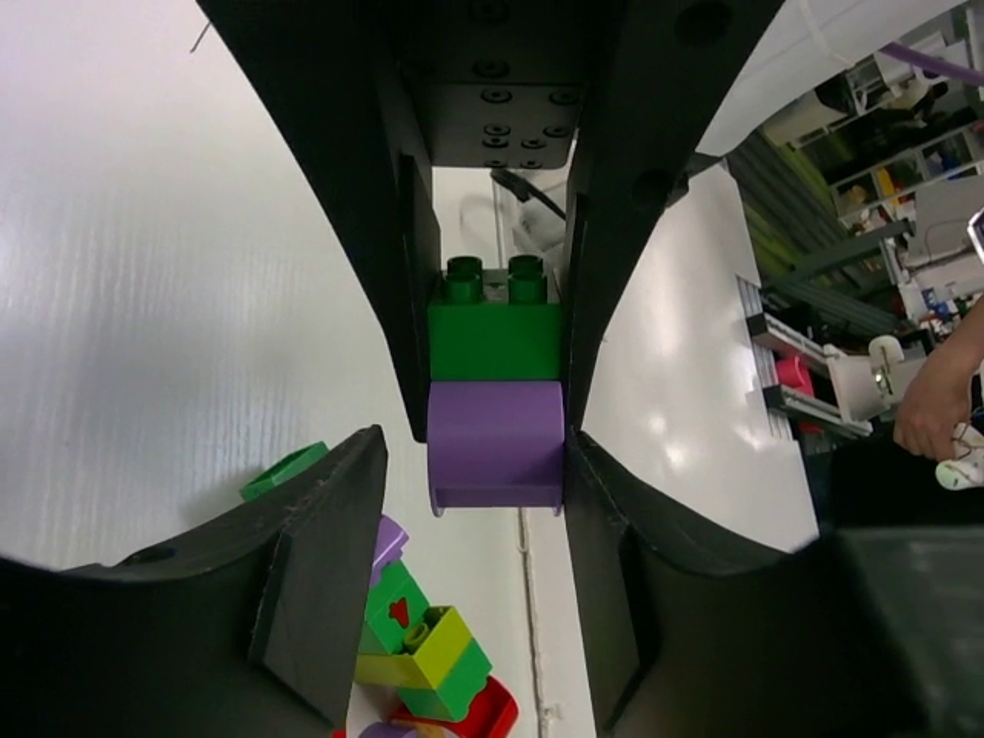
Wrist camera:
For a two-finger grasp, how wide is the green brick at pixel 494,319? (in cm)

3.0 centimetres

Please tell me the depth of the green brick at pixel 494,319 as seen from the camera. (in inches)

5.5 inches

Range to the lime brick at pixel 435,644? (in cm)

26.7 centimetres

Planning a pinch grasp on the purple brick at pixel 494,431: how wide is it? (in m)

0.031 metres

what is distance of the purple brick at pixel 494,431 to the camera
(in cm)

13.9 centimetres

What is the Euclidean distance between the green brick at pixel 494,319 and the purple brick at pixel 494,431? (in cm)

2.6 centimetres

